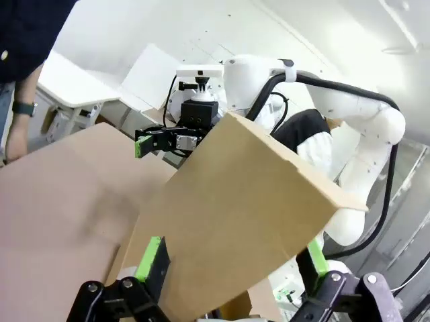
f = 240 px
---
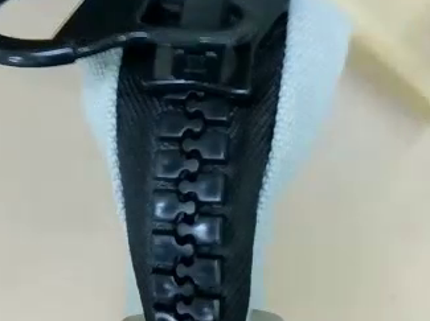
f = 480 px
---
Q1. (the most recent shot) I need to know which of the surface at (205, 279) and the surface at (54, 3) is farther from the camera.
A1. the surface at (54, 3)

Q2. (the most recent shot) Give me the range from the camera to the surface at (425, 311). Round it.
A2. 40 centimetres

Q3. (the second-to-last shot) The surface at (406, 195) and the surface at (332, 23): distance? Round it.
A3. 233 centimetres

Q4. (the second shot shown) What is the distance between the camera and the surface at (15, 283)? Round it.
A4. 46 centimetres

